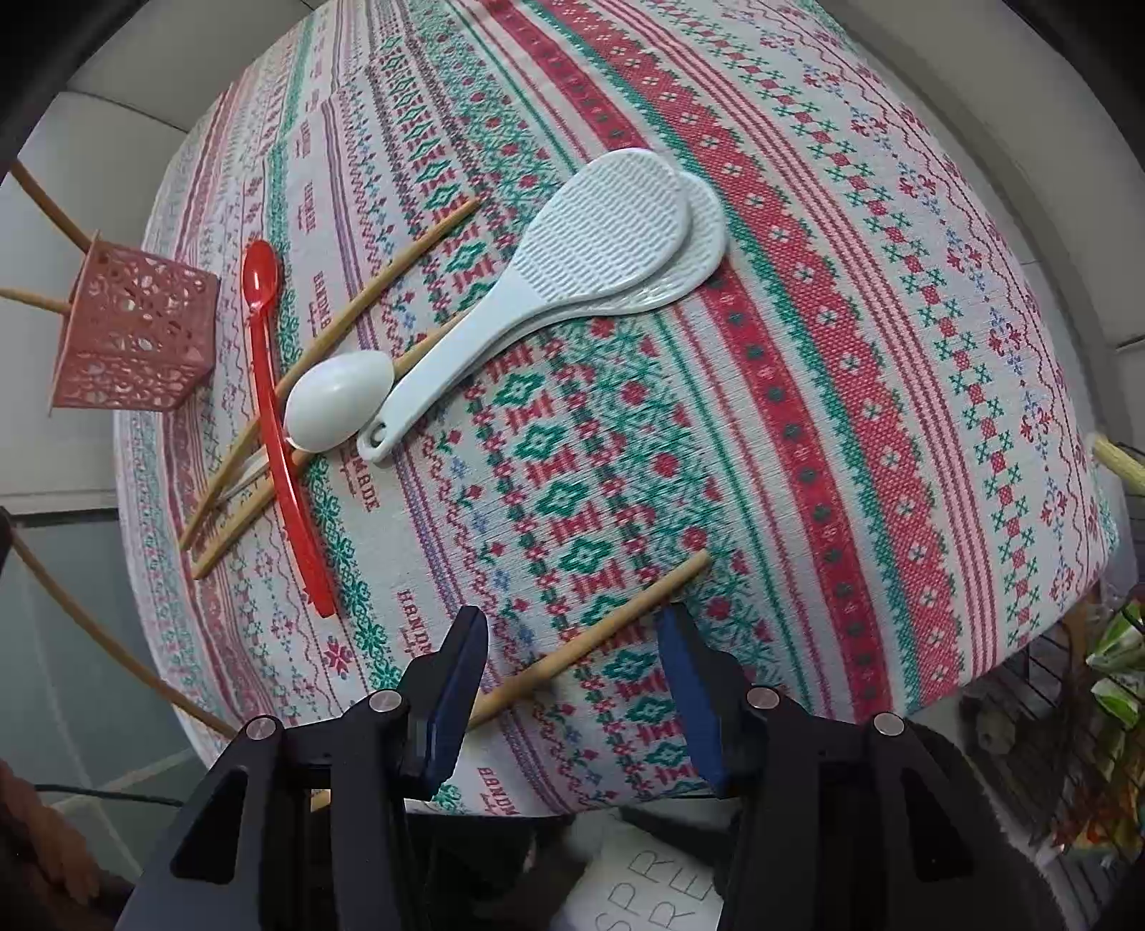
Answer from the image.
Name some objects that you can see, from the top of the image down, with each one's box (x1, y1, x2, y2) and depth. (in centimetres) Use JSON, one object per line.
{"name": "white rice paddle", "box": [357, 149, 689, 463], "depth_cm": 10.4}
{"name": "white rice paddle", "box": [471, 173, 727, 370], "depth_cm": 10.0}
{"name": "red plastic spoon", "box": [241, 240, 335, 617], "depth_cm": 14.1}
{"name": "wooden chopstick", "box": [191, 312, 464, 580], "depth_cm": 14.8}
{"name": "white plastic spoon", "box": [283, 350, 395, 453], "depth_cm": 12.6}

